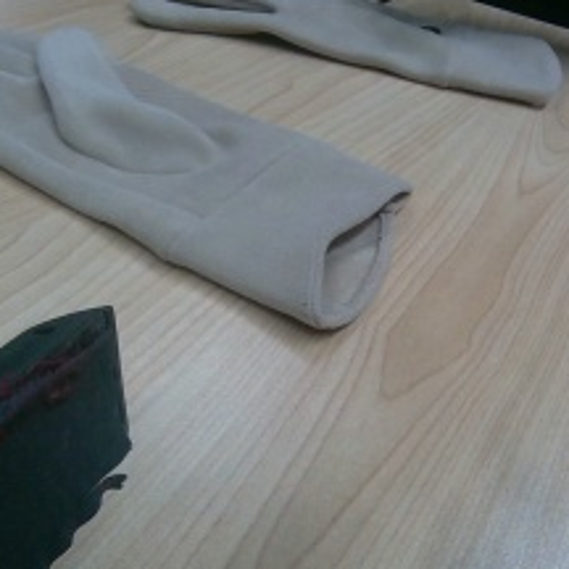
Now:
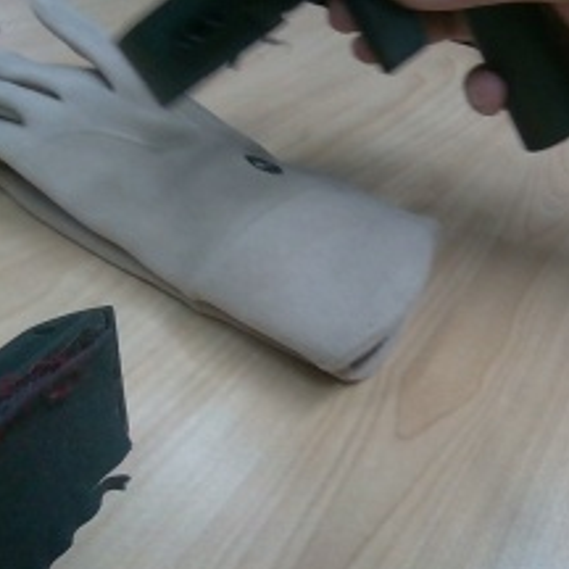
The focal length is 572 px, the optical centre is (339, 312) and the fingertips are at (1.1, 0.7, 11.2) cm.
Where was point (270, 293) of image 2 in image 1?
[251, 257]
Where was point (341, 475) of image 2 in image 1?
[322, 435]
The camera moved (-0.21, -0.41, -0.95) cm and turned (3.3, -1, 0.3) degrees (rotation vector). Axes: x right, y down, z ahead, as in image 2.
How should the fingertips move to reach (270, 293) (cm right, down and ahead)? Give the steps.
Match in image 1: (251, 257)
Lens distortion: too large to triangulate
Depth by eye ≈ 17.6 cm
Right of the camera = (x − centre x) × depth / focal length = (270 − 339) × 17.6 / 572 = -2.1 cm
Down from the camera = (y − centre y) × depth / focal length = (293 − 312) × 17.6 / 572 = -0.6 cm
Offset = (right, down, depth) − fingertips = (-2.1, -0.6, 17.6) − (1.1, 0.7, 11.2) = (-3.2, -1.3, 6.4) cm
Would the fingertips close on that exact spot? no
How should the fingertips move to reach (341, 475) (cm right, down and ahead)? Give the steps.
Match in image 1: (322, 435)
Lens distortion: small
Without the rotation = (322, 435) rotated by (-3.3, 1, -0.3) degrees = (333, 470)
Disparity in x = 333 − 341 = -8 px, too small to triangulate
Depth by eye ≈ 15.2 cm
Right of the camera = (x − centre x) × depth / focal length = (341 − 339) × 15.2 / 572 = 0.1 cm
Down from the camera = (y − centre y) × depth / focal length = (475 − 312) × 15.2 / 572 = 4.3 cm
Offset = (right, down, depth) − fingertips = (0.1, 4.3, 15.2) − (1.1, 0.7, 11.2) = (-1.0, 3.6, 4.0) cm
Would the fingertips close on that exact spot? no
